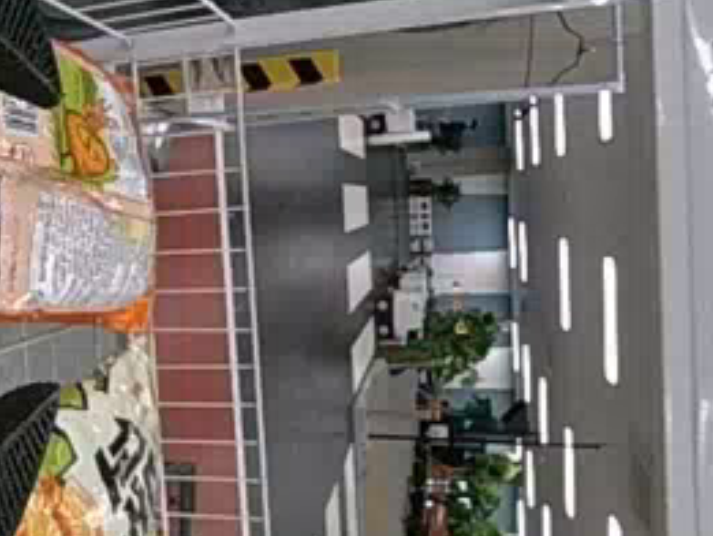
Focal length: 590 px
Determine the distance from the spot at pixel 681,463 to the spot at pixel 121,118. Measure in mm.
Approx. 373 millimetres
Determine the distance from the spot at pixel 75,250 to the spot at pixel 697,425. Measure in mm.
Approx. 355 millimetres
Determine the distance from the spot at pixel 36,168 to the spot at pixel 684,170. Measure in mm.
Approx. 336 millimetres
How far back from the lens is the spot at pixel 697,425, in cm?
Approx. 36 centimetres
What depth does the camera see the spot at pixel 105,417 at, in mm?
Approx. 314 millimetres
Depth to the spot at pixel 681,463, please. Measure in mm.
Approx. 367 millimetres
